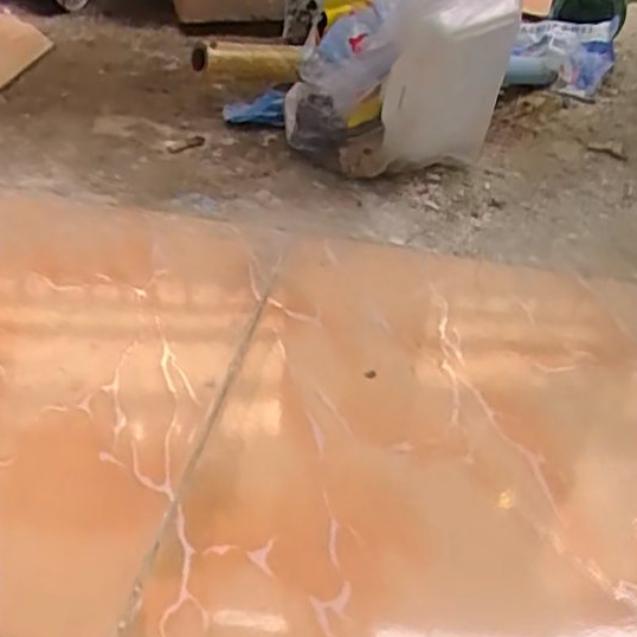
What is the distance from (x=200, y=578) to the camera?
44.5cm

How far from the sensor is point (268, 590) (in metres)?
0.440

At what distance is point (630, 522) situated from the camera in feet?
1.566

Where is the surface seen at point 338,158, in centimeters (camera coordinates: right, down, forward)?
(2.0, -16.6, 78.2)

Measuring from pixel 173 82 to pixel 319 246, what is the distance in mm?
381

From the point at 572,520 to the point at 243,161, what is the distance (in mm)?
516

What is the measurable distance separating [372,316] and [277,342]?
0.265ft

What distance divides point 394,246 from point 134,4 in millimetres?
728

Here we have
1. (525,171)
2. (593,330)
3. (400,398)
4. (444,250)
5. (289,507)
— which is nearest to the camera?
(289,507)

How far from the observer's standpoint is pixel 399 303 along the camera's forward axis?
621 mm

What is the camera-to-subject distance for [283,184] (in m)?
0.782

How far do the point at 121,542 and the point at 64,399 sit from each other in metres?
0.133

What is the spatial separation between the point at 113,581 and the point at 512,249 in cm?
44.6

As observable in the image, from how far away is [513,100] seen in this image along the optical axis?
91.7cm

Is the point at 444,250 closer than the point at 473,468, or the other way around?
the point at 473,468

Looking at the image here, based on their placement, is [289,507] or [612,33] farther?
[612,33]

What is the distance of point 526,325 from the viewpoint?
0.618 m

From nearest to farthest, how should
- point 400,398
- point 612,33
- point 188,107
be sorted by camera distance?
point 400,398 < point 188,107 < point 612,33

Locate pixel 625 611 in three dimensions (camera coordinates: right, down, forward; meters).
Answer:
(0.177, 0.169, 0.431)

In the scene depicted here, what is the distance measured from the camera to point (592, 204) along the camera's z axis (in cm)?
74.7

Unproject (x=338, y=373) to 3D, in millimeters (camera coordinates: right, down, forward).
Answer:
(15, 41, 567)

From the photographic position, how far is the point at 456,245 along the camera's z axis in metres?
0.697

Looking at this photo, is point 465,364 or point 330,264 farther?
point 330,264
